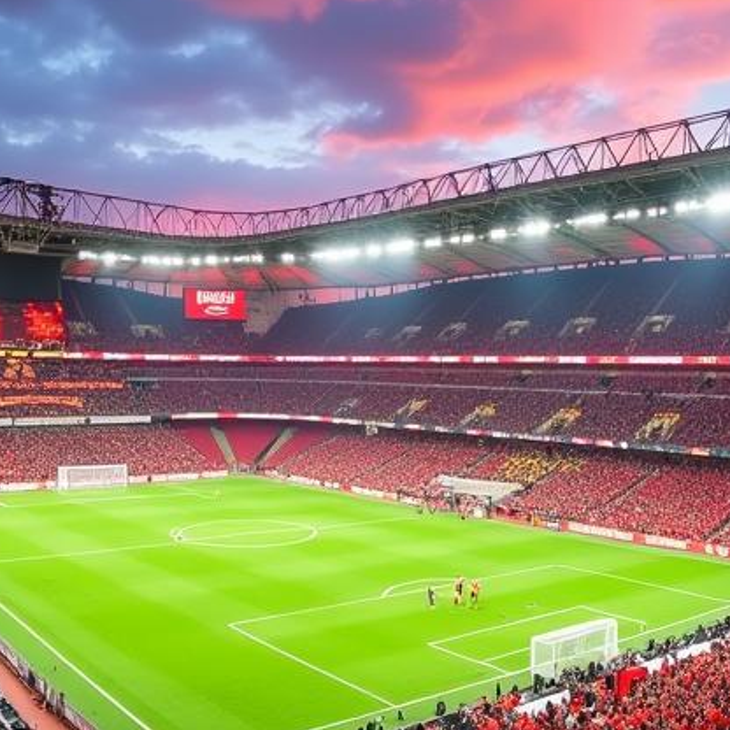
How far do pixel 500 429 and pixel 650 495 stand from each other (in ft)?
47.5

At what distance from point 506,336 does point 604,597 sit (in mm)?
36224

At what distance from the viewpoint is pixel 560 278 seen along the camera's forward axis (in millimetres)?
73786

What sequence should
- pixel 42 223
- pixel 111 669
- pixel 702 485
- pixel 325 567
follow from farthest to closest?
pixel 42 223
pixel 702 485
pixel 325 567
pixel 111 669

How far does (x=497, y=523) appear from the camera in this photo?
52926 millimetres

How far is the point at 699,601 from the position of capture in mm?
37374

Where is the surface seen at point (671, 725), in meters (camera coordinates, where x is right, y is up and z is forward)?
(6.44, -7.62, 20.38)

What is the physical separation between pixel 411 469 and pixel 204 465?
17.5 metres

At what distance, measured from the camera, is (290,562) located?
43.2 metres

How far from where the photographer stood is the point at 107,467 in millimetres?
65340

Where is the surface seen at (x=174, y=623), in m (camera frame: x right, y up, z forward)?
(-6.74, -9.19, 33.95)

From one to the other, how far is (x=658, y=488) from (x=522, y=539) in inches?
328

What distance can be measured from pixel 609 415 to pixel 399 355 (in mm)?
21653

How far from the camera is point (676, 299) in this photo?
6369 centimetres

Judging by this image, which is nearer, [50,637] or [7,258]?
[50,637]

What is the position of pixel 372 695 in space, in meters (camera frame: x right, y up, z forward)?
(0.22, -9.53, 27.62)

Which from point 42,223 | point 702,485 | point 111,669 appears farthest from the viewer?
point 42,223

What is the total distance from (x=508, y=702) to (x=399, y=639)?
745 centimetres

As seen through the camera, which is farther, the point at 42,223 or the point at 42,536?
the point at 42,223

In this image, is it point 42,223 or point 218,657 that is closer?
point 218,657

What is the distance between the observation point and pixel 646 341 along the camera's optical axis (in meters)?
62.0

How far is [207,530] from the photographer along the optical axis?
50162 mm

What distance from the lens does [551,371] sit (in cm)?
6869
